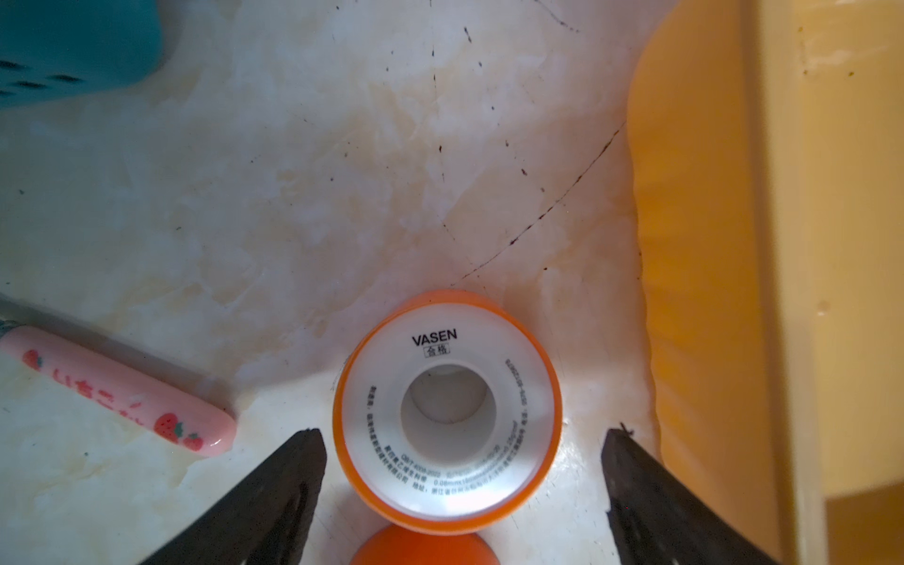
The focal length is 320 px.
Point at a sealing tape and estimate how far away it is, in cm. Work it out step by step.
Position in the image: (444, 477)
Edge pixels: (359, 494), (536, 339)
Size in the image = sqrt((536 - 359)^2 + (494 - 339)^2) = 235 px
Physical size ≈ 6.7 cm
Distance = focal length * physical size / size in the image = 320 * 6.7 / 235 = 9.1 cm
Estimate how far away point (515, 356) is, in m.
0.093
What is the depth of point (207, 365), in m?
0.116
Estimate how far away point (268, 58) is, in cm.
10.7
